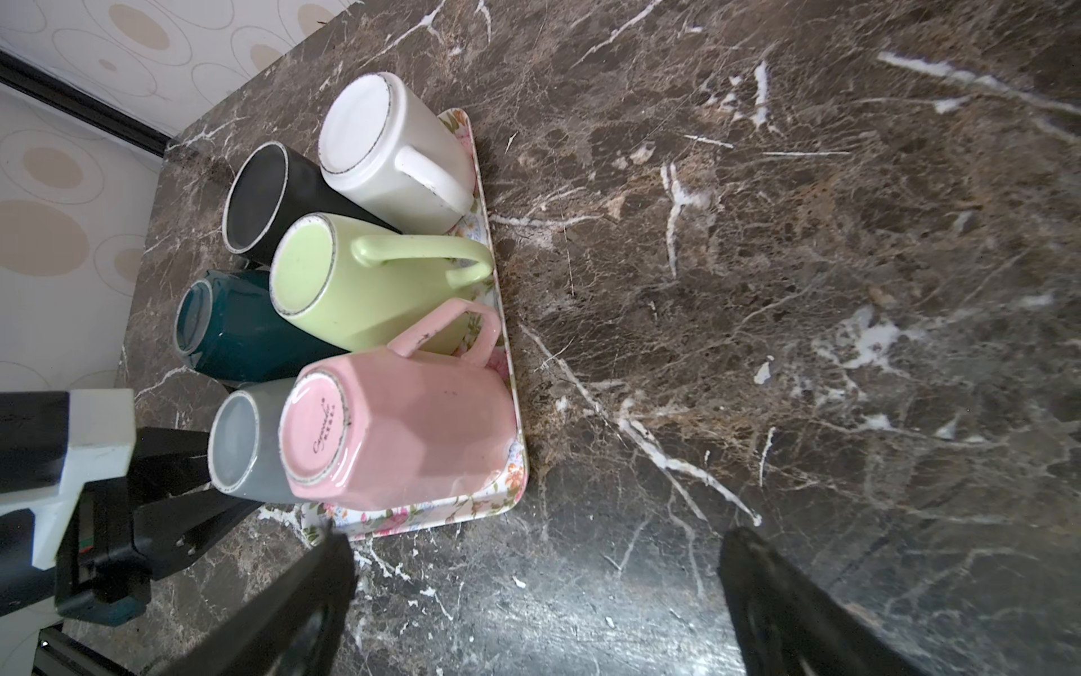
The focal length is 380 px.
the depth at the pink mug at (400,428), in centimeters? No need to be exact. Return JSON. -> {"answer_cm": 17}
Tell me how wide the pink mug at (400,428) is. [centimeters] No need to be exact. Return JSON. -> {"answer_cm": 7}
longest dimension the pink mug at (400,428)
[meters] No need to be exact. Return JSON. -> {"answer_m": 0.12}
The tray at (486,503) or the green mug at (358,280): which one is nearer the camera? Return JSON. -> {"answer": "green mug"}
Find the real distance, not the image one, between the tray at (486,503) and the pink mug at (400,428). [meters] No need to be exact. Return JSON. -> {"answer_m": 0.10}
